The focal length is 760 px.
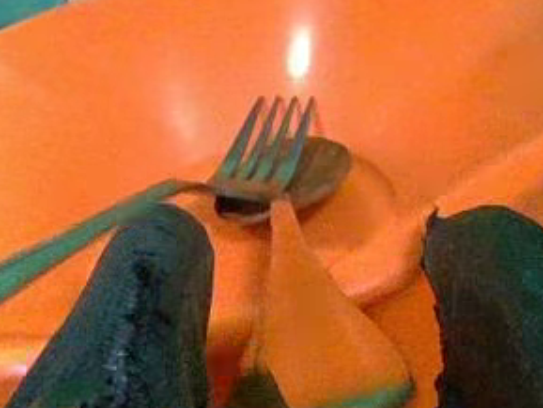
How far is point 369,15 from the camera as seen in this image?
228 millimetres

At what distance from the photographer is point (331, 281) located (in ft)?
0.369

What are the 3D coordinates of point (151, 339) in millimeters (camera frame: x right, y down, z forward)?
(-11, 12, 70)

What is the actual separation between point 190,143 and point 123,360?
0.171 m

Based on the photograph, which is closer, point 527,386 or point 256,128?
point 527,386

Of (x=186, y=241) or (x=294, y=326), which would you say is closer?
(x=186, y=241)

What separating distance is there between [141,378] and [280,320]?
48mm

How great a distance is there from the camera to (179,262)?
8.4 centimetres

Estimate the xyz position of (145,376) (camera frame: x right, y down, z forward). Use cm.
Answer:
(-1.1, 1.5, 6.6)

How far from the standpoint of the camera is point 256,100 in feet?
0.768

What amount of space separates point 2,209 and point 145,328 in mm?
151

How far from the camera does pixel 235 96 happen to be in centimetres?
23.6

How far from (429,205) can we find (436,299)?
0.016 meters

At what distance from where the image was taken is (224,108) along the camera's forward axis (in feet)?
0.773

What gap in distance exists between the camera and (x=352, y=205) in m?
0.204

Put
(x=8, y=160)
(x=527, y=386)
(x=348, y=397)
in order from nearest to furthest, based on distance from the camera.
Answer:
1. (x=527, y=386)
2. (x=348, y=397)
3. (x=8, y=160)

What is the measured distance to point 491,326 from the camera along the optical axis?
7.6 centimetres

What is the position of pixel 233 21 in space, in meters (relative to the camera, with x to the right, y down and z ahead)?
(-0.012, -0.058, 0.239)

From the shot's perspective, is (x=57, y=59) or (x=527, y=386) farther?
(x=57, y=59)

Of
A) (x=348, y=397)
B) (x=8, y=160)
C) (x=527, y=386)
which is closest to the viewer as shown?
(x=527, y=386)

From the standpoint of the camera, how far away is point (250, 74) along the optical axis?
0.777 feet

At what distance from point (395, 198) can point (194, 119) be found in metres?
0.070

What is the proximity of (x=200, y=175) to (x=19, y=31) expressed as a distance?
74 millimetres
